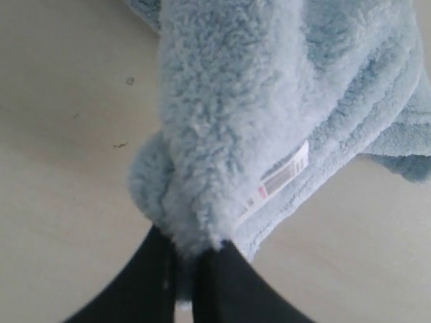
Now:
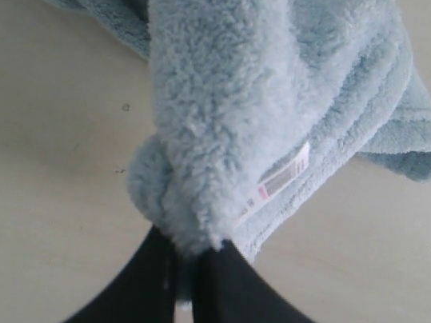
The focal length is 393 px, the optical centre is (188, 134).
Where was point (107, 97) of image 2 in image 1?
[112, 70]
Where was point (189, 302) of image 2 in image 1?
on the gripper
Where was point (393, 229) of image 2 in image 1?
[384, 226]
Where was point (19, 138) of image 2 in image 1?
[17, 104]
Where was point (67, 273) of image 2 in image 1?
[57, 245]
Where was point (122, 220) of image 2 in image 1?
[117, 196]
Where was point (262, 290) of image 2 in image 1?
on the gripper
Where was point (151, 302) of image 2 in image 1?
on the gripper
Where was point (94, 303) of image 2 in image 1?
on the gripper
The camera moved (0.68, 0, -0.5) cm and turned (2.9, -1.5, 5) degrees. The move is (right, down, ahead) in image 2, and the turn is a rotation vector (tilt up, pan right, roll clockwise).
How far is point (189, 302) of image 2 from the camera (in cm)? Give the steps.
Match in image 1: it moves with the camera, so can't triangulate
Estimated depth ≈ 10.5 cm
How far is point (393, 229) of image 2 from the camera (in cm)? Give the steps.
Match in image 1: (384, 226)
Lens distortion: small
With the camera's turn undone = (384, 226) rotated by (-2.9, 1.5, -5) degrees = (408, 230)
Parallax in x = 408 - 393 = 15 px
Pixels from centre = 408 - 188 = 220 px
Depth = (focal length × move right - pixels from centre × move ahead) / parallax = (393 × 0.68 - 220 × (-0.5)) / 15 = (267.24 - (-110)) / 15 = 377.24 / 15 = 25.1 cm
